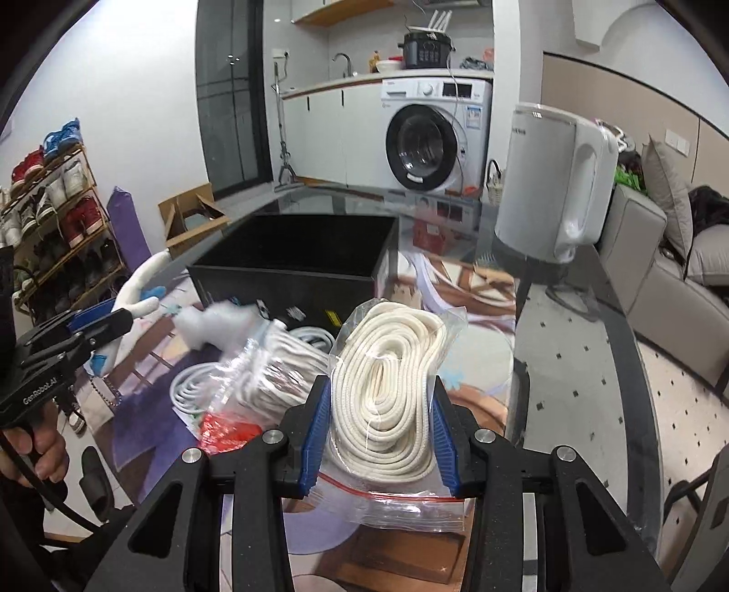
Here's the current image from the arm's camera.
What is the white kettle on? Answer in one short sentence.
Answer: The white kettle is on the glass table.
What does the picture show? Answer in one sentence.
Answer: A gripper holds a clear bag of coiled white cord over a glass table in a home, with a black box, a white kettle and a washing machine in view.
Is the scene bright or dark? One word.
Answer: Bright
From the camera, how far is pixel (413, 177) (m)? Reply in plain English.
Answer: Pixel (413, 177) sits 1.318m from the camera.
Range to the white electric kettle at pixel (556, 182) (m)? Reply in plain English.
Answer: The distance between the lens and the white electric kettle at pixel (556, 182) is 0.287m.
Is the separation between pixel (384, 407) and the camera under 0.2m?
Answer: Yes.
